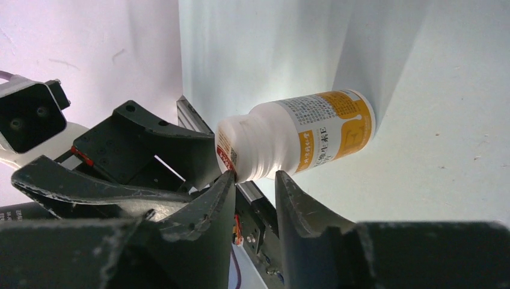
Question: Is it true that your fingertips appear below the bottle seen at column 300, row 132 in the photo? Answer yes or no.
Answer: yes

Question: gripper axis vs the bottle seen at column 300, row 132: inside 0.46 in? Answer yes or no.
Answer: no

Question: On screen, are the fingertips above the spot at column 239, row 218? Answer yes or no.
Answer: yes

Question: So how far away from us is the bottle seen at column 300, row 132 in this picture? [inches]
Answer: 6.1 in

